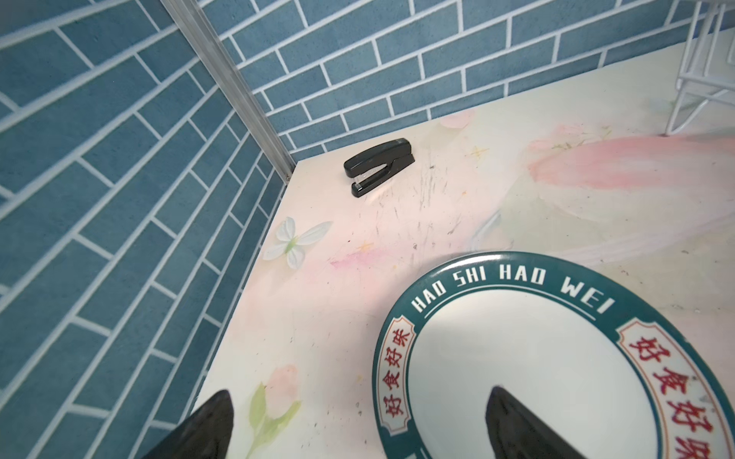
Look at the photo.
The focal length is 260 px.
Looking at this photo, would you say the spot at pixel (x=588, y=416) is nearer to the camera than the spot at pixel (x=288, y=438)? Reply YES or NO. YES
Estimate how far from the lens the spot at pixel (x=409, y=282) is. Roughly 10.9 inches from the viewpoint.
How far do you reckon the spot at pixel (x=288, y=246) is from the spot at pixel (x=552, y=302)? 13.0 inches or so.
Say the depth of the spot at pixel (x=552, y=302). About 7.3 inches.
